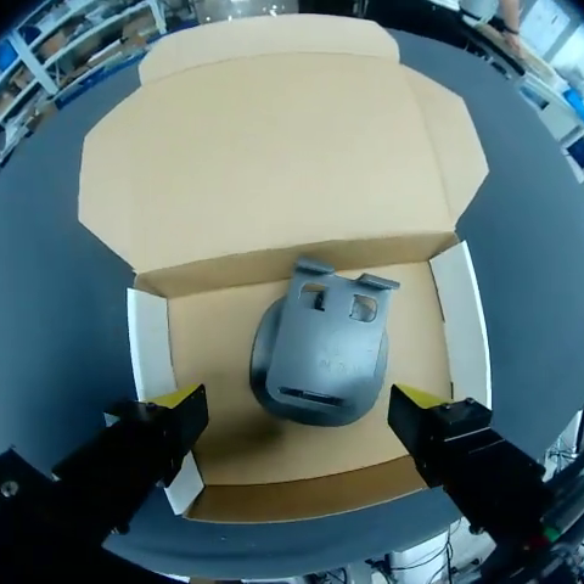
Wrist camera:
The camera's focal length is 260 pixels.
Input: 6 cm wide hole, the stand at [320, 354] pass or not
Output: no
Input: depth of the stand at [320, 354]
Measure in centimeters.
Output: That's 14.2 cm.
